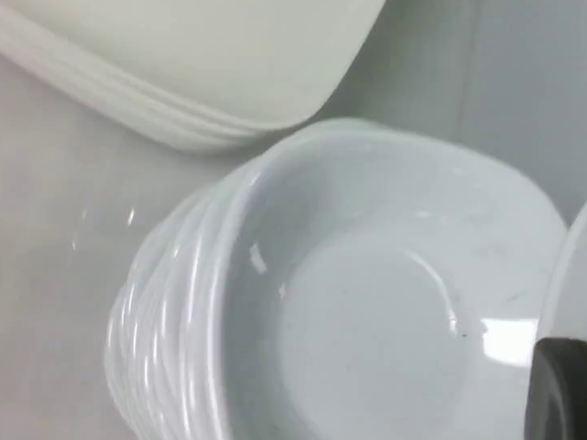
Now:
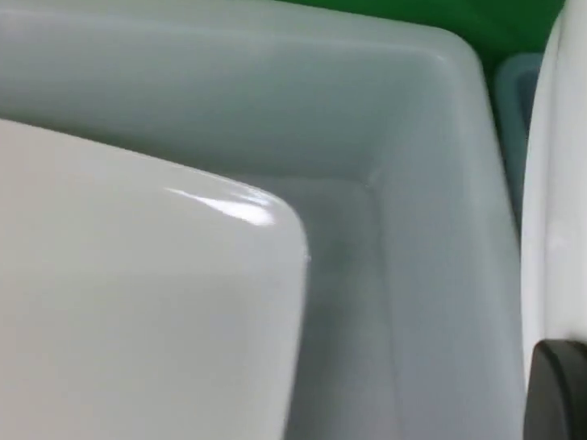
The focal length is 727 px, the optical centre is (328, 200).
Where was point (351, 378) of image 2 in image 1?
[431, 33]
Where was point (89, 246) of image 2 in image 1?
out of view
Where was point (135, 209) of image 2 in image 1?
out of view
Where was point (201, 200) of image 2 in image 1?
out of view
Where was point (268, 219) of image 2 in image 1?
out of view
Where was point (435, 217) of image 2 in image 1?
out of view
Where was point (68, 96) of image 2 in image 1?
out of view
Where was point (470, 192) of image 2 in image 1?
out of view
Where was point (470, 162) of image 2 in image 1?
out of view
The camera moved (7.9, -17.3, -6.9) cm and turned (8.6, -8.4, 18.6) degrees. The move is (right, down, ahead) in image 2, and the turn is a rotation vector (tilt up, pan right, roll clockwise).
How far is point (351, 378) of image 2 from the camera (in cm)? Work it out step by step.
Match in image 1: (431, 33)
Lens distortion: small
Without the rotation = (431, 33) rotated by (-8.6, 8.4, -18.6) degrees = (495, 99)
Shift in y = 99 − 378 = -279 px
Pixels from centre = 99 − 200 = -101 px
Depth = (focal length × move down − pixels from centre × move ahead) / shift = (727 × (-17.3) − (-101) × (-6.9)) / (-279) = (-12577.1 − 696.9) / (-279) = -13274 / (-279) = 47.6 cm
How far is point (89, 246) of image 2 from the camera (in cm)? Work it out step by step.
Match in image 1: out of view, so can't triangulate
Estimated depth ≈ 42.4 cm
